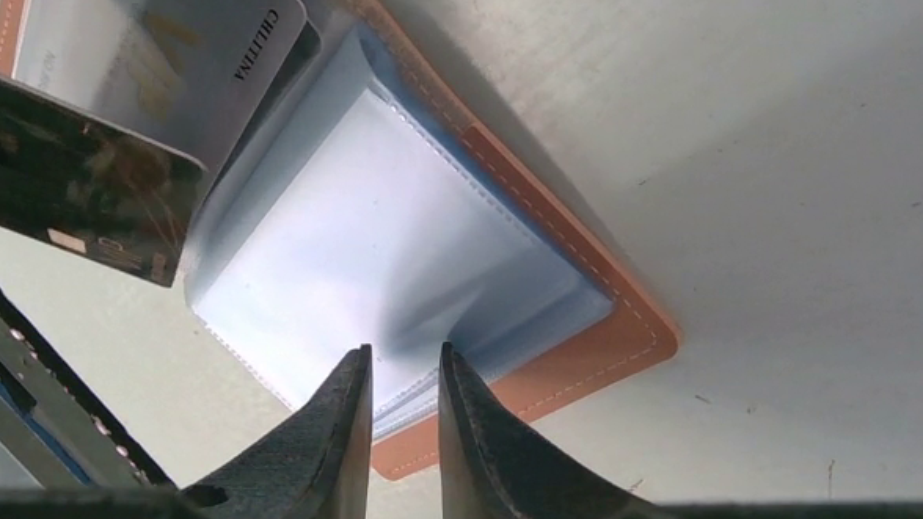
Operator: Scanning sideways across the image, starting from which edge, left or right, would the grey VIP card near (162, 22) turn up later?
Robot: right
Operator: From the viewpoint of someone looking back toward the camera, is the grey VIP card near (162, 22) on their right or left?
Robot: right
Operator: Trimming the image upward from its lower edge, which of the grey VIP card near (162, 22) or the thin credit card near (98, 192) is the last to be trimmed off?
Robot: the grey VIP card
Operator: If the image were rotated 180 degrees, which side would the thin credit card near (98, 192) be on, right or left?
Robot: right
